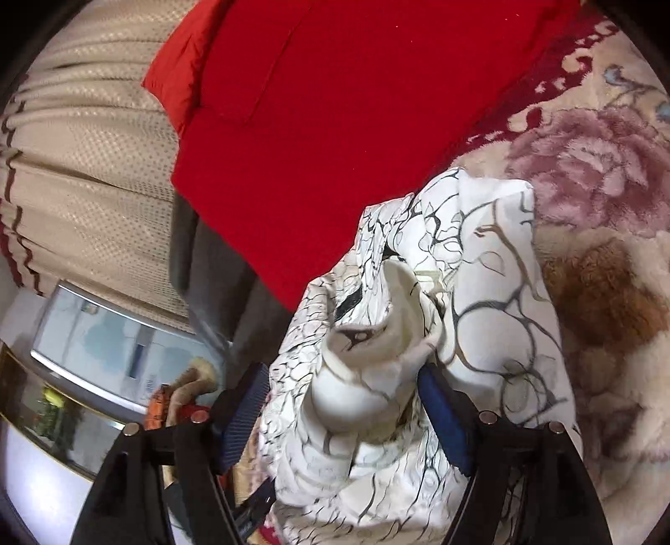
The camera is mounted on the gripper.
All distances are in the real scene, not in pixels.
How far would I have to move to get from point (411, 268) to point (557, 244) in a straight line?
9.2 centimeters
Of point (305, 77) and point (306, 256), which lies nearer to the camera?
Point (305, 77)
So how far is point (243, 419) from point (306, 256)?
34.5 centimeters
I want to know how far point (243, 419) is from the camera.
8.1 centimeters
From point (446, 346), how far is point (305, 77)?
34.9 centimeters
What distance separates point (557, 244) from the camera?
9.4 centimeters
